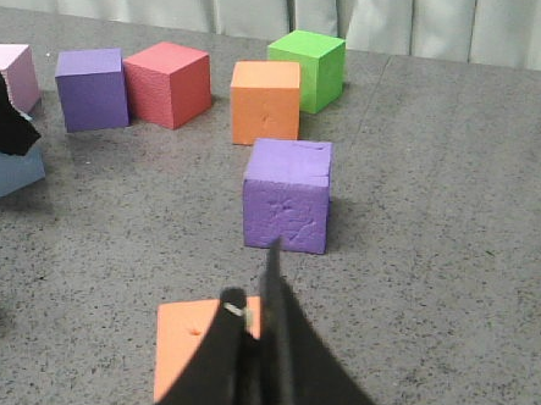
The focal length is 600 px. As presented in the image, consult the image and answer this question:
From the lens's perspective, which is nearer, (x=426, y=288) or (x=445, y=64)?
(x=426, y=288)

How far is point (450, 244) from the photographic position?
0.449 metres

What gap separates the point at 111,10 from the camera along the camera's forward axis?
0.844 metres

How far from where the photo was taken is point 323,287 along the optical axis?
0.410 meters

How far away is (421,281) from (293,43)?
299mm

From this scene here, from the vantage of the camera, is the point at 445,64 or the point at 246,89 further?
the point at 445,64

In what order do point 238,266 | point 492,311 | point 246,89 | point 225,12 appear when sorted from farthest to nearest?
point 225,12 → point 246,89 → point 238,266 → point 492,311

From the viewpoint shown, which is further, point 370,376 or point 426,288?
point 426,288

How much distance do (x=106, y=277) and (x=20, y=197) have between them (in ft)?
0.439

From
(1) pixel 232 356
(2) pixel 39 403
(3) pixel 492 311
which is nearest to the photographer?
(1) pixel 232 356

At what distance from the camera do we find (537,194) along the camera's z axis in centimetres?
50.2

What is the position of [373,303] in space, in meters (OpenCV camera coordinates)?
(0.066, 0.065, 0.399)

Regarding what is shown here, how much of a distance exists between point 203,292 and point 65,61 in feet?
0.977

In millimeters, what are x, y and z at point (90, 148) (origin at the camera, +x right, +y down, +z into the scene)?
(-167, -51, 553)

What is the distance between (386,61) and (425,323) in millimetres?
422

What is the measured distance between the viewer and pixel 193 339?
0.963 feet

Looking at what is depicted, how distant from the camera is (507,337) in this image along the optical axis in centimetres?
37.8

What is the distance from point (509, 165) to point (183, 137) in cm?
29.6

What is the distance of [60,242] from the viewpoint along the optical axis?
0.444 meters

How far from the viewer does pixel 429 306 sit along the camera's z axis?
397 mm

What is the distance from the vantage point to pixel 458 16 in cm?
70.0

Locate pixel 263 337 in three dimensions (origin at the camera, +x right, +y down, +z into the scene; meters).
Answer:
(-0.001, 0.021, 0.097)

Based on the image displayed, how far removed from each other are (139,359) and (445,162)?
321mm
